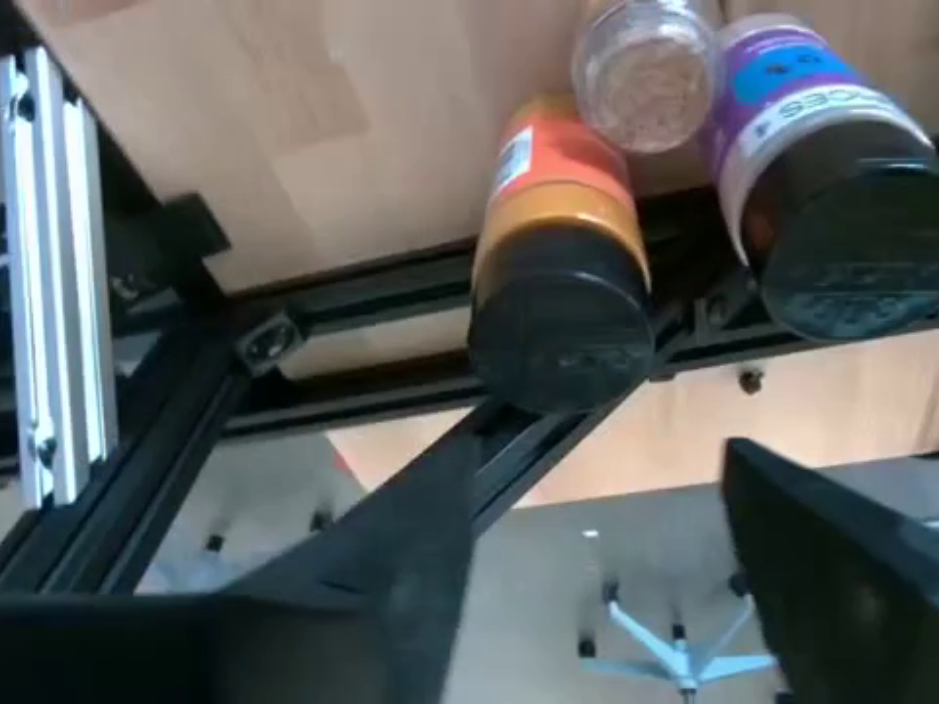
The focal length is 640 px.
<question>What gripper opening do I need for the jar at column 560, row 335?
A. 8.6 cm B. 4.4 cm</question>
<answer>B</answer>
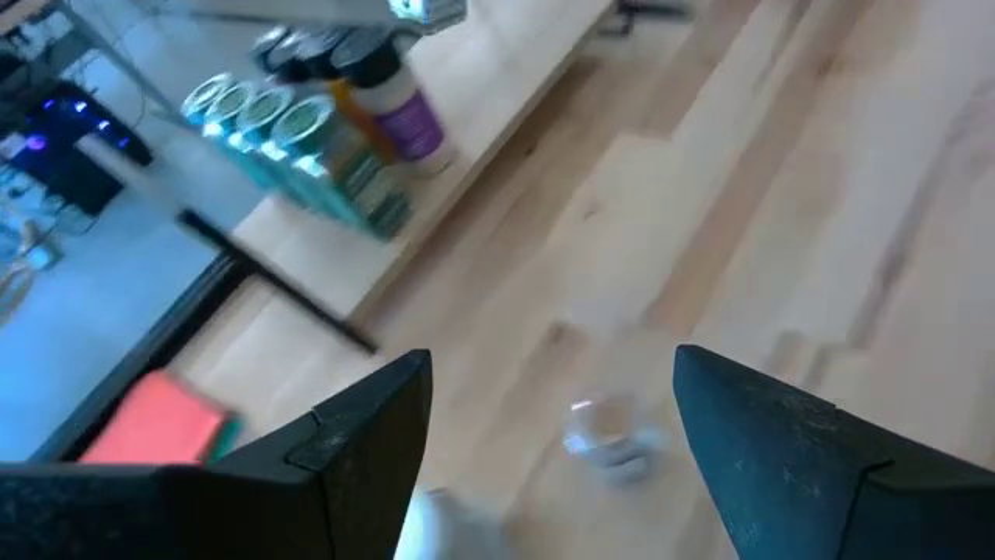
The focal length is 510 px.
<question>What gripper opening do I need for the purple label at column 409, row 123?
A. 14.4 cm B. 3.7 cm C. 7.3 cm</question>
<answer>B</answer>
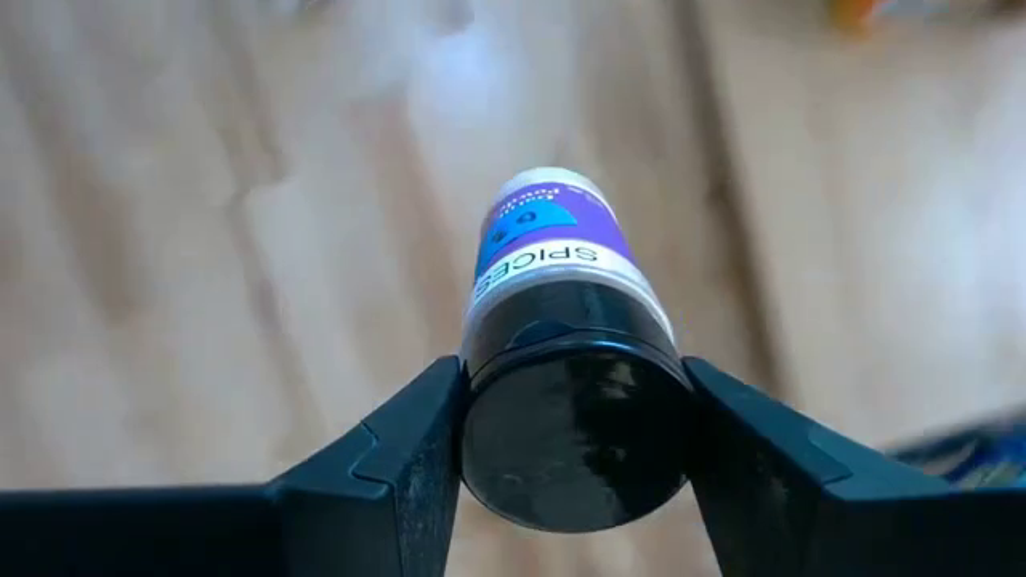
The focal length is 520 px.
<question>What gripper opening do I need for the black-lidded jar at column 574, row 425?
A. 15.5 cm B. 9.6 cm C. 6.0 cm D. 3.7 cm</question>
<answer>D</answer>
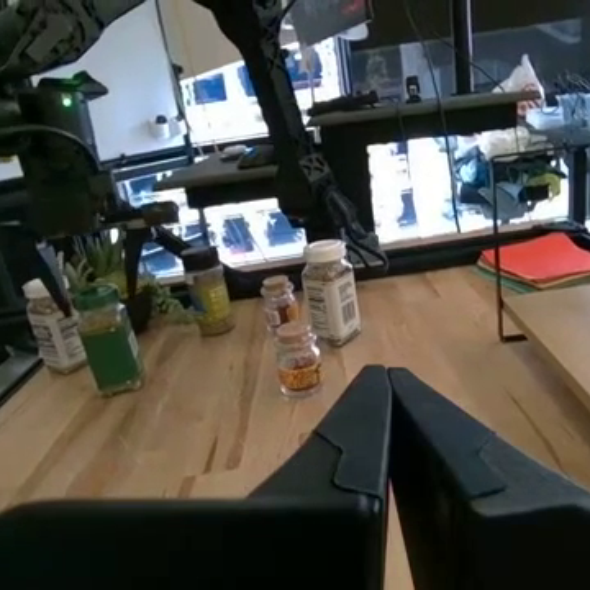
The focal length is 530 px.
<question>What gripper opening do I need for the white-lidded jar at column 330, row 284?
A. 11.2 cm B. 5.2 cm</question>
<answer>B</answer>
